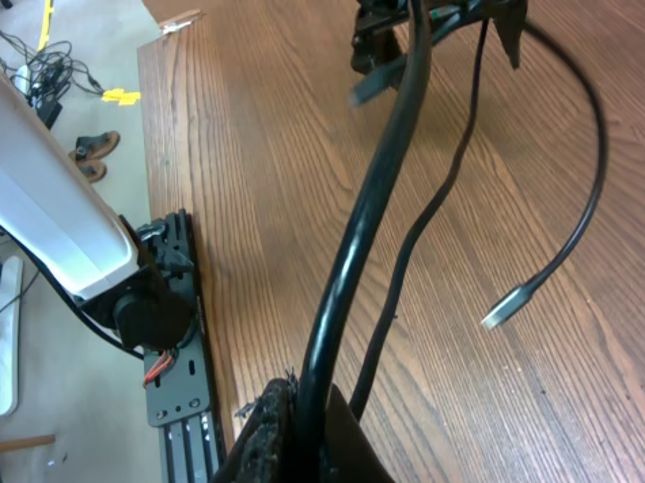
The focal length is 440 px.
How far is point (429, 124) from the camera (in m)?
0.52
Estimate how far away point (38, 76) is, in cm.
259.8
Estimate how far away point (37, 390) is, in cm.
156.1
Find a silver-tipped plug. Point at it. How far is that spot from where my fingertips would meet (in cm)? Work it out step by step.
Where the fingertips would meet: pixel (312, 404), depth ≈ 9.5 cm
Silver-tipped plug: pixel (512, 303), depth ≈ 40.7 cm
Ahead = object depth - fingertip depth = 40.7 - 9.5 = 31.2 cm
Right of the fingertips ≈ 18.5 cm
Down from the fingertips ≈ 2.2 cm
Distance = √(ahead² + right² + down²) = √(31.2² + 18.5² + 2.2²) = 36.3 cm
